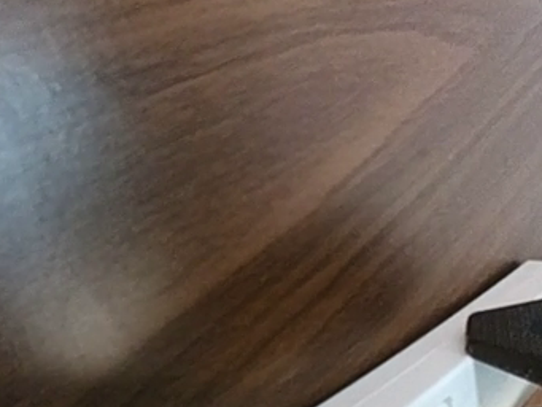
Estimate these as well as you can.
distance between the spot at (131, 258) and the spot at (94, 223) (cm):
0.9
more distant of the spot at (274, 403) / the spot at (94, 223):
spot at (274, 403)
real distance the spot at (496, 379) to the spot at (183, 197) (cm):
10.0
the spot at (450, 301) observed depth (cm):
15.4
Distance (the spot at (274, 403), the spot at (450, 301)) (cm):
7.0
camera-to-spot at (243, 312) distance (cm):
10.6
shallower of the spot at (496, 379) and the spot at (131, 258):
spot at (131, 258)
